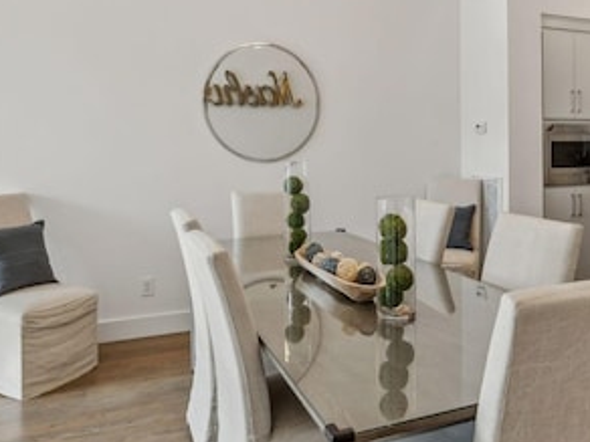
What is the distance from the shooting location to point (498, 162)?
4.29m

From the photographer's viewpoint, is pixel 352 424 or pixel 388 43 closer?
pixel 352 424

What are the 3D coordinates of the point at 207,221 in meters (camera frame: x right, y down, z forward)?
(-0.59, -0.02, 4.20)

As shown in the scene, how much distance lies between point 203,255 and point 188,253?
401 mm

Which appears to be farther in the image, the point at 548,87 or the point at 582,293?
the point at 548,87

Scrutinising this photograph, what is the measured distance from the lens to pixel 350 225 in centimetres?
450

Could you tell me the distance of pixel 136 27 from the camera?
3887 millimetres

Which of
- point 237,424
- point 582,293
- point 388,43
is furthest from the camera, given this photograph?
point 388,43

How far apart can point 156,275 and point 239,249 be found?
4.01ft

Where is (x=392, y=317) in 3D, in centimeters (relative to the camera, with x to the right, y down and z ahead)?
(32, 30, 183)

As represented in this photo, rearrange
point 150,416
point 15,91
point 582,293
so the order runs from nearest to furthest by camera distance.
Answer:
point 582,293 → point 150,416 → point 15,91

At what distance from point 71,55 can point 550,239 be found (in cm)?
317

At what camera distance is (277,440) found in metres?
1.78

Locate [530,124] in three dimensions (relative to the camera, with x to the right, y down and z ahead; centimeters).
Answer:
(184, -76, 418)

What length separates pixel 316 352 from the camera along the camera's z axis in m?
1.62

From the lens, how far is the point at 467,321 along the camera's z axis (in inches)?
70.0

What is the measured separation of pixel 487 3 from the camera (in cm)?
422

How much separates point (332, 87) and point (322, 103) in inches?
6.0

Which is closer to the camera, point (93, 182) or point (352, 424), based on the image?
point (352, 424)

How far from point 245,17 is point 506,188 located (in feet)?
7.66

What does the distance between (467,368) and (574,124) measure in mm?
3599

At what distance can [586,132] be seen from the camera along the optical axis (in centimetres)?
438

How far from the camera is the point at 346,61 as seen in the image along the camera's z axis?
171 inches
